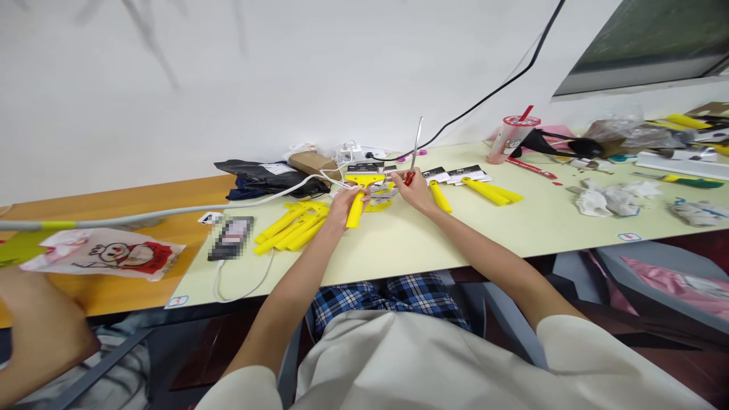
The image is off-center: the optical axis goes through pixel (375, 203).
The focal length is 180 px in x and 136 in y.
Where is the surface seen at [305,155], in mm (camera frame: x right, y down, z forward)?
(-240, -218, 615)

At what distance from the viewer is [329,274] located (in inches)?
15.34

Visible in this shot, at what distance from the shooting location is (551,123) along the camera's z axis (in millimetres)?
684

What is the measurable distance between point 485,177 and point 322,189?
52.5cm

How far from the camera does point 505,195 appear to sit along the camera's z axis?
492 mm

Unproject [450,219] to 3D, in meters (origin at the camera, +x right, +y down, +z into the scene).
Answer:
(0.169, 0.047, 0.402)

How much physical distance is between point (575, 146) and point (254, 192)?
1.145m

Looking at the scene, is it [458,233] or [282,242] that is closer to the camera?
[458,233]

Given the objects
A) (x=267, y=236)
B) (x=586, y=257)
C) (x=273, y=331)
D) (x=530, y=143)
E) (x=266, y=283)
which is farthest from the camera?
(x=586, y=257)

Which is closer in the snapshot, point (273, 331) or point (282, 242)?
point (273, 331)

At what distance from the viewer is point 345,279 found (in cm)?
38.5

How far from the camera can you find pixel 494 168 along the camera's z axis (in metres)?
0.619

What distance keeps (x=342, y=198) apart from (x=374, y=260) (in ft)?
0.648

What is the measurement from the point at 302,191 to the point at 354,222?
0.228m

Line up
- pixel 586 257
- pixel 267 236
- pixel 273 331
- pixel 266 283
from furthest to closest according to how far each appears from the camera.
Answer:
pixel 586 257 > pixel 267 236 > pixel 266 283 > pixel 273 331

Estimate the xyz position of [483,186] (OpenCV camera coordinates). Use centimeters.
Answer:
(31.7, -6.7, 52.6)

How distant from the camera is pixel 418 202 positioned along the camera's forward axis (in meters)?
0.417

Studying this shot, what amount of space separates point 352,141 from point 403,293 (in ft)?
2.171

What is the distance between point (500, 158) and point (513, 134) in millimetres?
110

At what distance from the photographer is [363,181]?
17.84 inches

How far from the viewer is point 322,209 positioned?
0.519 m

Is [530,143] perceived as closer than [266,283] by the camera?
No

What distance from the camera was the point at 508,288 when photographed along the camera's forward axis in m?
0.328
